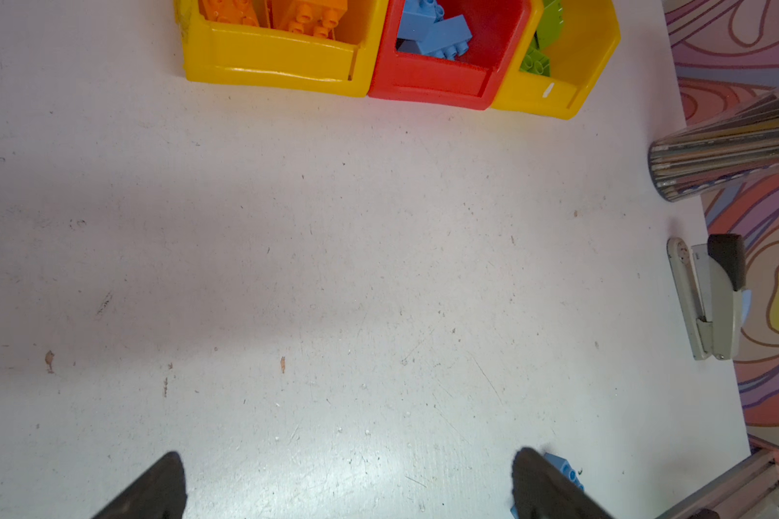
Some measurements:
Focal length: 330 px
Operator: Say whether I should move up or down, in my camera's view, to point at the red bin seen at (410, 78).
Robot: up
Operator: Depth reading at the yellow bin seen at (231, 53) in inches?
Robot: 7.5
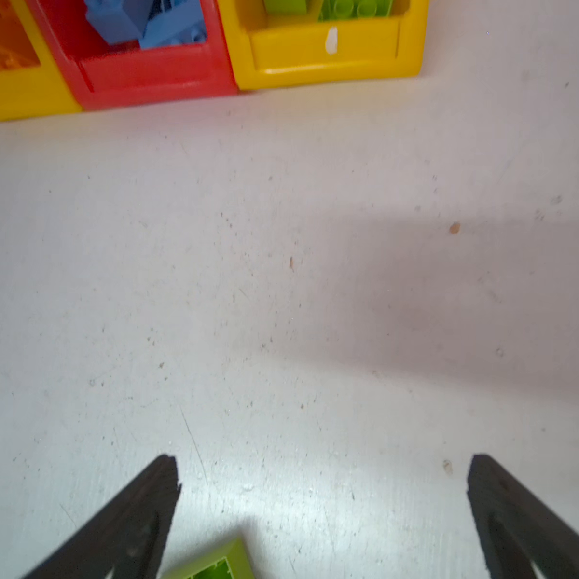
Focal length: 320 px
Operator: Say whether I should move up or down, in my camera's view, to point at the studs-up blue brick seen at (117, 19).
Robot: up
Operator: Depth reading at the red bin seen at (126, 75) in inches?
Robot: 8.9
